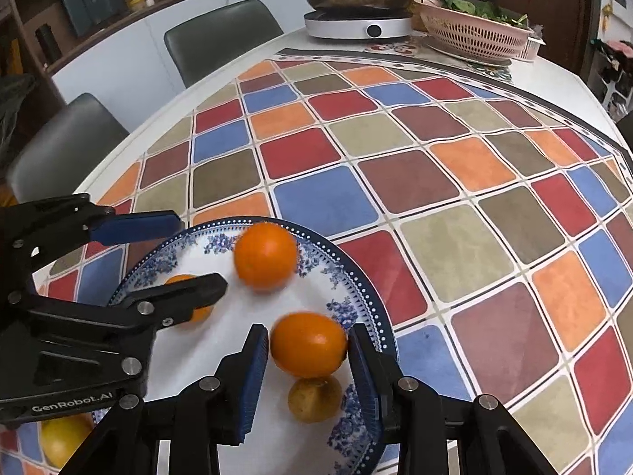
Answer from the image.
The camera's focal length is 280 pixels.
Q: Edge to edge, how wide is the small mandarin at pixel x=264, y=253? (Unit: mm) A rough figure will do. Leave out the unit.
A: 38
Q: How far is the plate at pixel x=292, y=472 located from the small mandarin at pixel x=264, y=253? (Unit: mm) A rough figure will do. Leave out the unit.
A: 122
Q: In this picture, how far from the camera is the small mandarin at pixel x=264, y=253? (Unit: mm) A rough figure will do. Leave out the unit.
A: 152
